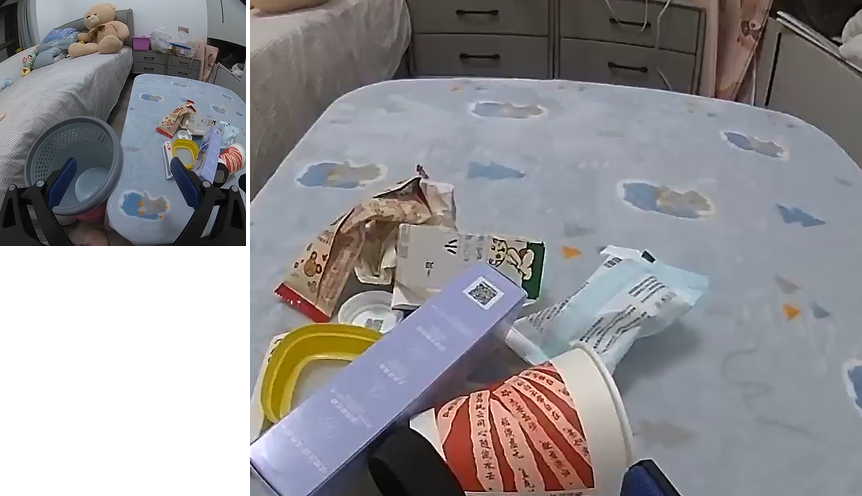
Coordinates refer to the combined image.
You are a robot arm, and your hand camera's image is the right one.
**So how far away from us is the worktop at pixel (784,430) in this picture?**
approximately 25.2 cm

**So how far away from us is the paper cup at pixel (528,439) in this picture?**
approximately 17.1 cm

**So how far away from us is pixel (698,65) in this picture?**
approximately 150.1 cm

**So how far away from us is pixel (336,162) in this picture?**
approximately 43.9 cm

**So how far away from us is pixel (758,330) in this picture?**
approximately 31.3 cm

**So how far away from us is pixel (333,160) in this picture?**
approximately 44.1 cm

